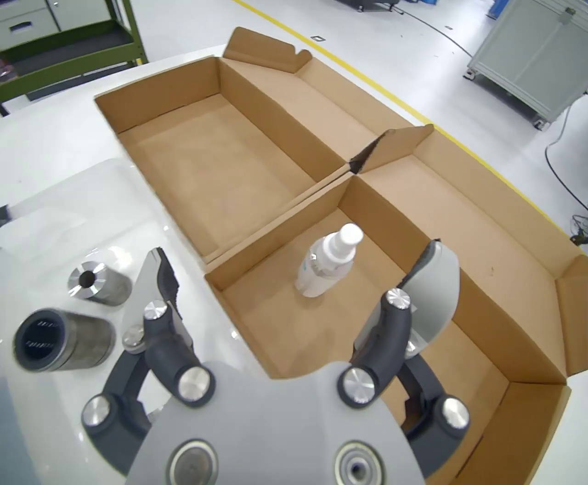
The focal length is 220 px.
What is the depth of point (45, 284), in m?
0.25
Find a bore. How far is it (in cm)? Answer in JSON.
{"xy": [91, 282], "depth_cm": 21.5}
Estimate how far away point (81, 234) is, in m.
0.24
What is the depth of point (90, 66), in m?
0.76
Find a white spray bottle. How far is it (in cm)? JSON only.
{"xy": [329, 261], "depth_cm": 17.1}
